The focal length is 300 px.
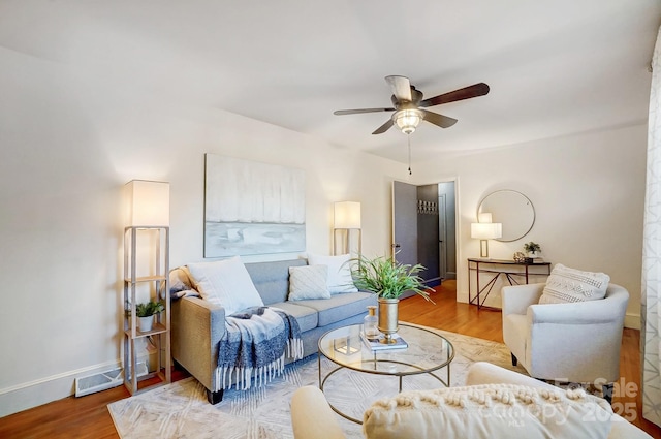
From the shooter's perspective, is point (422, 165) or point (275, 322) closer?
point (275, 322)

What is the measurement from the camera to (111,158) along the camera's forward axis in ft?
8.13

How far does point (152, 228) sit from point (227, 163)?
3.35 ft

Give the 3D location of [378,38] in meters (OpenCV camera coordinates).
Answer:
(0.32, -1.20, 2.02)

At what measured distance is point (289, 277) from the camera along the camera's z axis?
3.33 metres

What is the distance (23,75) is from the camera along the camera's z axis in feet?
7.02

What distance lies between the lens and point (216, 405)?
2.08 m

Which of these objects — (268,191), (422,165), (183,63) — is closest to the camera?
(183,63)

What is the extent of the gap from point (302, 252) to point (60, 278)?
2304 mm

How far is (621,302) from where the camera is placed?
6.77 ft

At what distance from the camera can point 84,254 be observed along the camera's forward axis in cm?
233

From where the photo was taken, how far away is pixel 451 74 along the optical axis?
2488 millimetres

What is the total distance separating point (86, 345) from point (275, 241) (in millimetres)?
1867

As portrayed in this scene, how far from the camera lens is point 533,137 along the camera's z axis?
4.24m

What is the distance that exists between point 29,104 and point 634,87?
493 centimetres

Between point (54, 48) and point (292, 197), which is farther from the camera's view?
point (292, 197)

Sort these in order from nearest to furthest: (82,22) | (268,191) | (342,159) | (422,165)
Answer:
1. (82,22)
2. (268,191)
3. (342,159)
4. (422,165)

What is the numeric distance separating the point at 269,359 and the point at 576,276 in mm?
2441

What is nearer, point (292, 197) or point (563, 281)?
point (563, 281)

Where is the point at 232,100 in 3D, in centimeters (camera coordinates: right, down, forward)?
(-95, -116, 297)

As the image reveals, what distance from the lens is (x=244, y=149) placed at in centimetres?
338

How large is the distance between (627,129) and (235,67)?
4628 millimetres

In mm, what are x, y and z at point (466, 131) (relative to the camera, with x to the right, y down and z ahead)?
(1748, -1130, 3916)
